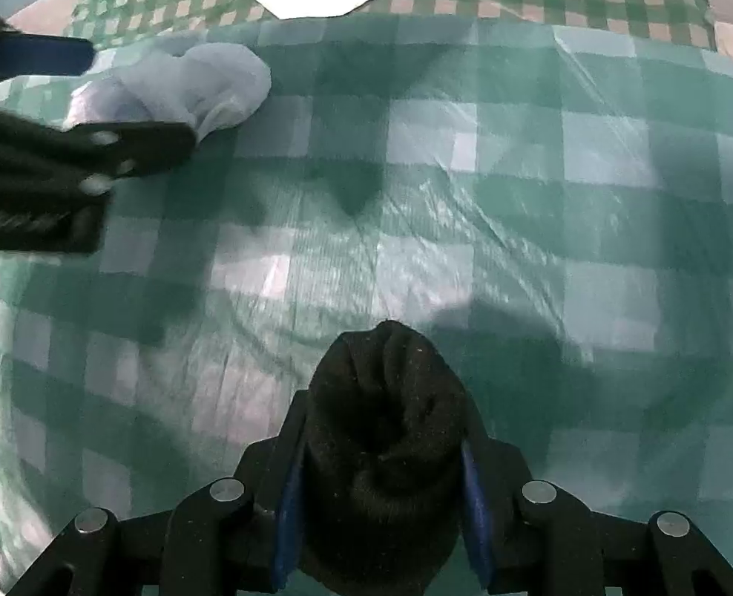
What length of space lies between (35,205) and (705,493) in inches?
9.17

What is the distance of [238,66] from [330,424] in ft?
0.470

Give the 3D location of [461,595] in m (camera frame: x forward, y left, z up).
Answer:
(0.144, -0.035, -0.113)

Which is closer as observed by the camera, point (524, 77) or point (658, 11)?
point (524, 77)

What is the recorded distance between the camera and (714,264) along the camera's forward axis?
0.134 metres

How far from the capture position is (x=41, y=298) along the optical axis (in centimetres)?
20.8

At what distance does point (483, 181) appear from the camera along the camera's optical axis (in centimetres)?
15.9

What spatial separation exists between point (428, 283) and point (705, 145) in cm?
12.6

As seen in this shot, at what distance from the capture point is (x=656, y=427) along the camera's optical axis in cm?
13.5

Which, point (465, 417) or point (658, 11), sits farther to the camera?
point (658, 11)

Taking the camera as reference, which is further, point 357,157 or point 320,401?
point 357,157

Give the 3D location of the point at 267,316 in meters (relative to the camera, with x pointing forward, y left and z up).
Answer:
(0.174, 0.038, -0.007)

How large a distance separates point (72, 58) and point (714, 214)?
0.278m

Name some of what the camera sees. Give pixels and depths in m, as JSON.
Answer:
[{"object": "rolled black knit sock", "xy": [387, 449], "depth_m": 0.095}]

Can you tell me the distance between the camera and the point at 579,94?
0.500 ft

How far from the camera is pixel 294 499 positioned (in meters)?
0.080

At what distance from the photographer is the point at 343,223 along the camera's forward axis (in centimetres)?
17.0

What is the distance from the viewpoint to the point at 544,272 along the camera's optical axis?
0.495ft
